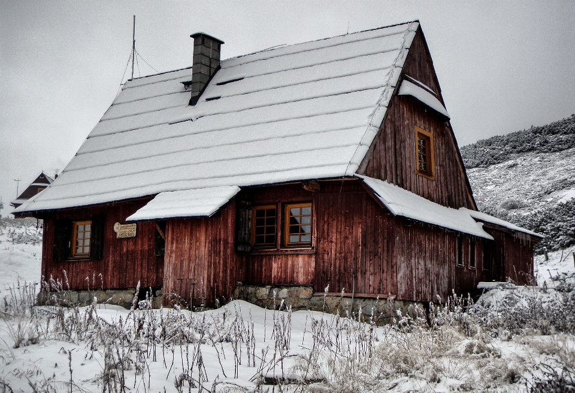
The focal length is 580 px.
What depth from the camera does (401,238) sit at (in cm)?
1246

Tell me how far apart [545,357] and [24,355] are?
5706 millimetres

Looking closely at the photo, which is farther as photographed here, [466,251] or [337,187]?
[466,251]

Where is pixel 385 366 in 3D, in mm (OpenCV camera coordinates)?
(1129, 1964, 6715)

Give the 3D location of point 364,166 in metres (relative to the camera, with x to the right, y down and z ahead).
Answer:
(1.64, -0.63, 12.41)

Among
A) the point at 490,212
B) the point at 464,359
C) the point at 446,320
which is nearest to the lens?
the point at 464,359

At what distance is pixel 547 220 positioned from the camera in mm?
27750

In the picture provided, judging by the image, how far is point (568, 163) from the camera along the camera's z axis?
38.8 metres

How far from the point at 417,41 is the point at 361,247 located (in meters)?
6.43

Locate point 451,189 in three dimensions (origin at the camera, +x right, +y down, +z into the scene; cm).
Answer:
(459, -21, 1633)

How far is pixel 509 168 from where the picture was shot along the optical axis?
4294cm

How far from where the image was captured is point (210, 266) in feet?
42.5

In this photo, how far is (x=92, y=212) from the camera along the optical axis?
52.5 feet

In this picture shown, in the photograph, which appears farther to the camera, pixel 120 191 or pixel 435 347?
pixel 120 191

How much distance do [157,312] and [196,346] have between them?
127 inches

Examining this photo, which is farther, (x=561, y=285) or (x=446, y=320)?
(x=561, y=285)

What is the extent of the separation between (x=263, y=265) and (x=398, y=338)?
6080mm

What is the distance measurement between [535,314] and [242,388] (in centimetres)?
521

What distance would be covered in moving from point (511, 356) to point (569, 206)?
2422 centimetres

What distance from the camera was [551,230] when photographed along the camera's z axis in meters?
26.6

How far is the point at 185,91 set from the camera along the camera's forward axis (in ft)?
59.8

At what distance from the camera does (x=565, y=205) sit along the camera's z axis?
93.4 ft

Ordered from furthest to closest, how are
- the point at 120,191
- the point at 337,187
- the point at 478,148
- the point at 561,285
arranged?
the point at 478,148
the point at 120,191
the point at 337,187
the point at 561,285
